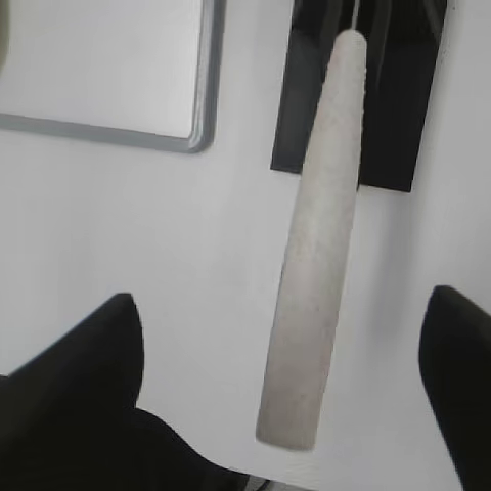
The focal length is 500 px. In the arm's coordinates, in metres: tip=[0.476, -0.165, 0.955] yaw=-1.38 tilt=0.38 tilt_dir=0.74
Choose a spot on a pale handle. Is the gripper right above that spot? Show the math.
Pale handle: at (311, 256)
Where the gripper would land: (299, 305)
Offset right in the image ≈ 0.004 m
Offset up in the image ≈ 0.015 m
Image right, in the arm's axes = (cos(yaw), sin(yaw)) = (cos(-1.38), sin(-1.38)) = (0.190, -0.982)
Image up, in the arm's axes = (-sin(yaw), cos(yaw)) = (0.982, 0.190)
Move = offset right × image right + offset up × image up = 0.004 × (0.190, -0.982) + 0.015 × (0.982, 0.190) = (0.015, -0.001) m
Target = tip + move = (0.476, -0.165) + (0.015, -0.001) = (0.491, -0.166) m
Length of the move = √(0.015² + (-0.001)²) = 0.015 m
Lined up (within 0.02 m)? 0.015 < 0.02, so yes
